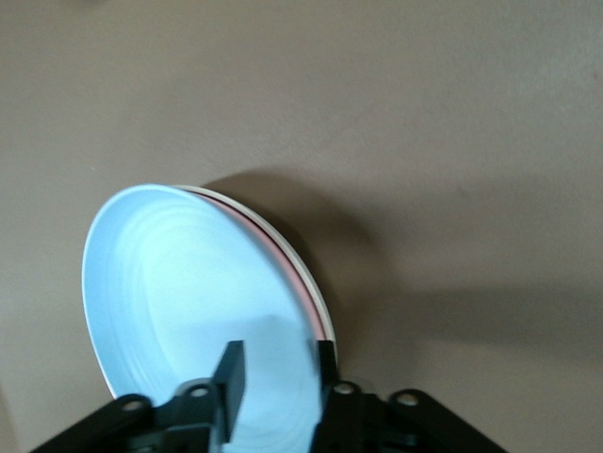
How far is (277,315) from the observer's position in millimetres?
202

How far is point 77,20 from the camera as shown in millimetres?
272

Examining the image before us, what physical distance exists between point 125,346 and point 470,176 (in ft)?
0.78

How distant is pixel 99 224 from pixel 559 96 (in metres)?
0.23

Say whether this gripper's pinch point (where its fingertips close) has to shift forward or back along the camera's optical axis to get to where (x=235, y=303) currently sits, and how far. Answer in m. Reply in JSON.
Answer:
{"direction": "forward", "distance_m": 0.052}

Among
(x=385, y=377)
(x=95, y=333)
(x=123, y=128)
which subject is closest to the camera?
(x=385, y=377)

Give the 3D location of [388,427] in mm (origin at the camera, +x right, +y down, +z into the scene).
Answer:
(25, 58, 105)

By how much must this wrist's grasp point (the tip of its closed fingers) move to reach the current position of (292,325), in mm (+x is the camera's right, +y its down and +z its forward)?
(5, -7, 33)

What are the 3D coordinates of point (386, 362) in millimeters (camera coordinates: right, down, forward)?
(46, 75, 202)

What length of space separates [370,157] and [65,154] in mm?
272

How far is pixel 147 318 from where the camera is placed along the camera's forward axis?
9.85 inches

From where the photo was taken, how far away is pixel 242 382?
0.16 metres

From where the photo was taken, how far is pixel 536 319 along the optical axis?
0.533 ft

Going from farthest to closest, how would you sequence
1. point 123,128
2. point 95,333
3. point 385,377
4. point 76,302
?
point 76,302
point 123,128
point 95,333
point 385,377

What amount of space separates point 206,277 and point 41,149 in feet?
0.77

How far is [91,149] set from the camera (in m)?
0.29

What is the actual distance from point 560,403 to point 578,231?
0.08 metres

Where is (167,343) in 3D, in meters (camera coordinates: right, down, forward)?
(-0.094, 0.080, 0.249)

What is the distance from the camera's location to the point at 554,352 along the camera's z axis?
161 millimetres

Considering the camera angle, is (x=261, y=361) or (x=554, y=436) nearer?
(x=554, y=436)

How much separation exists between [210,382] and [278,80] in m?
0.16

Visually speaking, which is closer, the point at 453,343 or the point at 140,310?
the point at 453,343

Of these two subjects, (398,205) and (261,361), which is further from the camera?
(261,361)

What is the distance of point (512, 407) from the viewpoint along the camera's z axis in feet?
0.57

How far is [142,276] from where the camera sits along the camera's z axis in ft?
0.80

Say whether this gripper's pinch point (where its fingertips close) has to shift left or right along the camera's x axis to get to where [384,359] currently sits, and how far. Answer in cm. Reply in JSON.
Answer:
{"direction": "right", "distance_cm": 5.6}

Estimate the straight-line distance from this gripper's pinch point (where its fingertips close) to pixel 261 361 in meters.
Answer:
0.06
